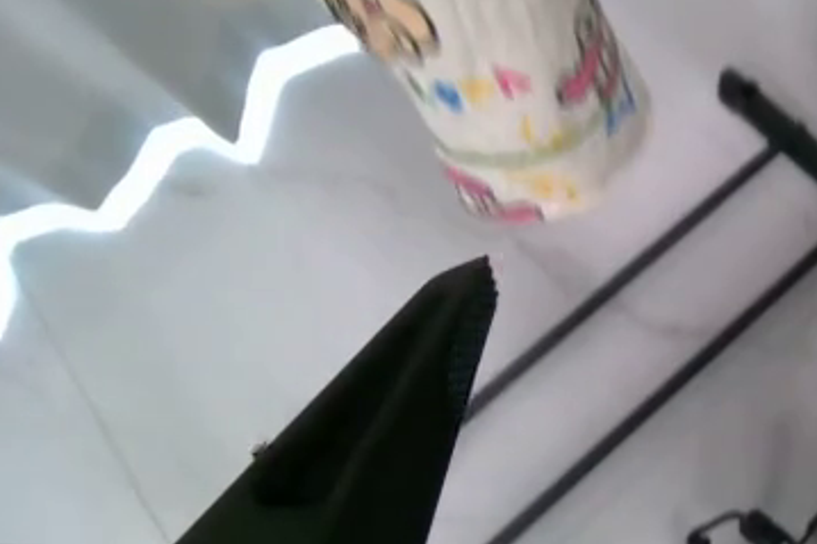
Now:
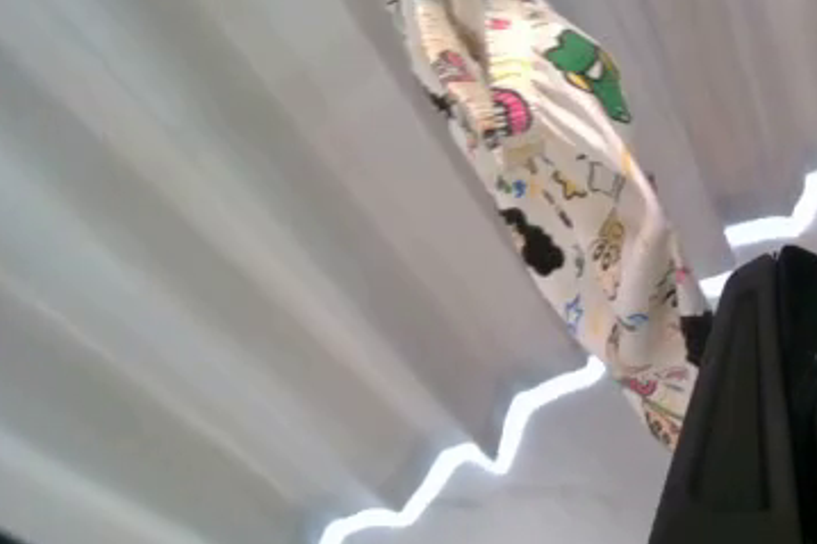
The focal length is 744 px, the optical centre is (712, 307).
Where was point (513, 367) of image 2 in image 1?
[250, 9]
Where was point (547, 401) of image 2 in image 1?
[302, 71]
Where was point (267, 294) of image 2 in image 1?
out of view
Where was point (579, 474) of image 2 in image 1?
[353, 163]
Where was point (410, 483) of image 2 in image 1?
[107, 170]
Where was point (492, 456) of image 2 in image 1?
[231, 137]
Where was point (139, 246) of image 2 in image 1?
out of view
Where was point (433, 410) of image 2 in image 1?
[124, 66]
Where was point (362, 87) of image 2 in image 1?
out of view
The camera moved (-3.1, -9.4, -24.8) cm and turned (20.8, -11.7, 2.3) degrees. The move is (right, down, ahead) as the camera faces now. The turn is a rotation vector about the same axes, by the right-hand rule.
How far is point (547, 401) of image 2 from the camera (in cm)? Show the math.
Match in image 1: (302, 71)
Lens distortion: small
With the camera's turn undone = (302, 71) rotated by (-20.8, 11.7, -2.3) degrees = (492, 369)
Disparity in x = 492 - 547 = -55 px
Pixels from centre = 492 - 712 = -220 px
Depth = (focal length · move right - pixels from centre · move ahead) / disparity = (744 · (-3.1) - (-220) · (-24.8)) / (-55) = (-2306.4 - 5456) / (-55) = -7762.4 / (-55) = 141.1 cm
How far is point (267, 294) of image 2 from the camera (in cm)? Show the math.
Match in image 1: out of view, so can't triangulate
Depth ≈ 107.0 cm
